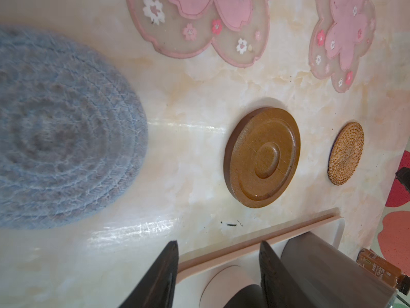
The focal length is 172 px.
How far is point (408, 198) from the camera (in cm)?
53.6
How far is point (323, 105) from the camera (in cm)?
24.2
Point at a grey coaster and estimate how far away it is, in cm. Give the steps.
Position in the image: (50, 127)
Endpoints: (61, 36), (61, 225)
Span in the image = 225 - 36 = 189 px
True span ~ 10.7 cm
Distance from the camera = focal length * true span / span in the image = 172 * 10.7 / 189 = 9.7 cm
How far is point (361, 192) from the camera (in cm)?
39.9
